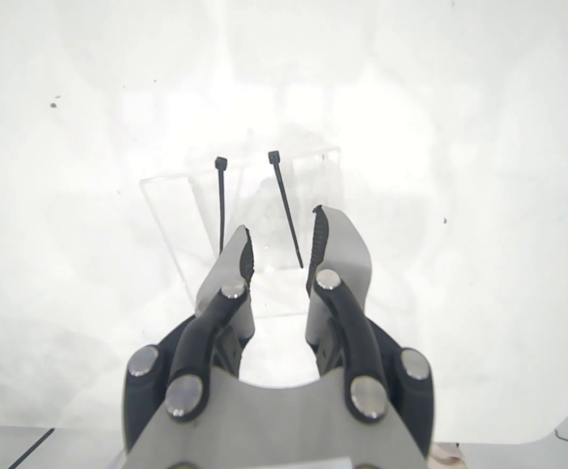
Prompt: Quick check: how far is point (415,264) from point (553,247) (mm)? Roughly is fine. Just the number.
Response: 88

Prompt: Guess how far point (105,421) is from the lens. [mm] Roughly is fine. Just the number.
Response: 308

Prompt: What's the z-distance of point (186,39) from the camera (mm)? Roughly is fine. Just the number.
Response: 112

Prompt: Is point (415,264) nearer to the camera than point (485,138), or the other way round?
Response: point (485,138)

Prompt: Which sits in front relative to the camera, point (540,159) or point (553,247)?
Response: point (540,159)

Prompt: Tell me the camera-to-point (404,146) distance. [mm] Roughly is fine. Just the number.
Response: 128

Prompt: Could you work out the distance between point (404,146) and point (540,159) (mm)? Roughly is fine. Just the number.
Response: 76

